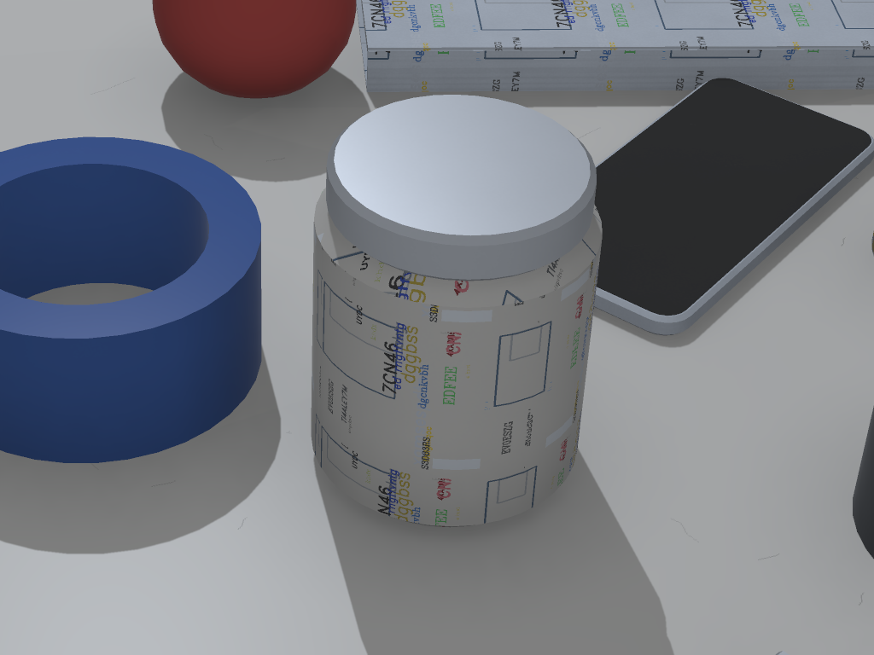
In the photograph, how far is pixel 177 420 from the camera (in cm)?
63.5

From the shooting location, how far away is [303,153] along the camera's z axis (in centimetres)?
77.4

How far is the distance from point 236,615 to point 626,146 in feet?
0.888

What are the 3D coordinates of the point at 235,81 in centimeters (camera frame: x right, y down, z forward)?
(-7.5, -9.1, 77.4)

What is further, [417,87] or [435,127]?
[417,87]

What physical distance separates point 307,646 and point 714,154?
283 millimetres

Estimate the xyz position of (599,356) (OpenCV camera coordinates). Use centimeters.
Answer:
(5.3, 0.9, 68.6)

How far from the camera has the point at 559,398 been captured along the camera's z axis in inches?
23.54

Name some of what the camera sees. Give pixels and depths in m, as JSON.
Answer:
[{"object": "jar", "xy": [452, 308], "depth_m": 0.560}]

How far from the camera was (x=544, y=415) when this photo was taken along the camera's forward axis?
0.596 metres

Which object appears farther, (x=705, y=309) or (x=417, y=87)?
(x=417, y=87)

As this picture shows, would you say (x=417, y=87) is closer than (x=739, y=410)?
No

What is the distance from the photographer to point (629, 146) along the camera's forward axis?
0.773 metres

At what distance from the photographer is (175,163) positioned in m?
0.678

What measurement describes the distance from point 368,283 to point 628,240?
0.181 m

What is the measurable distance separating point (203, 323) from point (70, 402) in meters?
0.046

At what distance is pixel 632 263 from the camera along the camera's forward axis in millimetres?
714

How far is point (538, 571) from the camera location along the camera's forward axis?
604 millimetres
